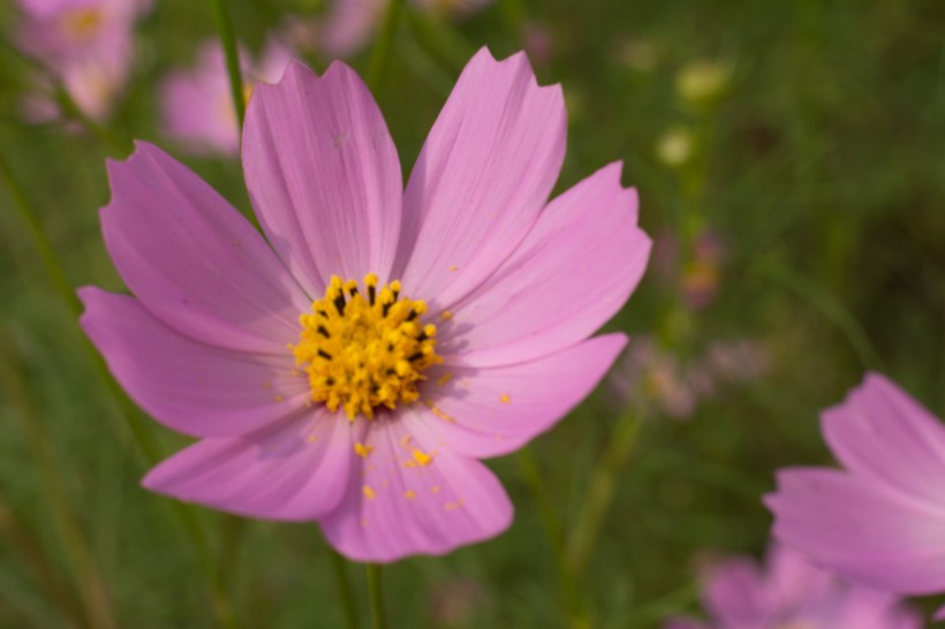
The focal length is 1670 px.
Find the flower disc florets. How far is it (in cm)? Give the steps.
Pixel: (365, 347)
Endpoints: (299, 365), (435, 326)
Size in pixels = √((435 − 299)² + (365 − 326)²) = 141 px
Real size ≈ 1.8 cm
Depth = focal length × real size / size in pixels = 1670 × 1.8 / 141 = 21.3 cm
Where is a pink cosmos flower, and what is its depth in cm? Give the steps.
Pixel: (384, 335)
Endpoints: (130, 391), (633, 211)
Size in pixels = √((633 − 130)² + (391 − 211)²) = 534 px
Real size ≈ 6.4 cm
Depth = focal length × real size / size in pixels = 1670 × 6.4 / 534 = 20.0 cm
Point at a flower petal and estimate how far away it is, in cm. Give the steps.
Pixel: (479, 177)
Endpoints: (429, 300), (528, 65)
Size in pixels = √((528 − 429)² + (300 − 65)²) = 255 px
Real size ≈ 3.1 cm
Depth = focal length × real size / size in pixels = 1670 × 3.1 / 255 = 20.3 cm
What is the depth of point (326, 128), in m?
0.201
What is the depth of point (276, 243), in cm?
20.5
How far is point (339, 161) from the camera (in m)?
0.205
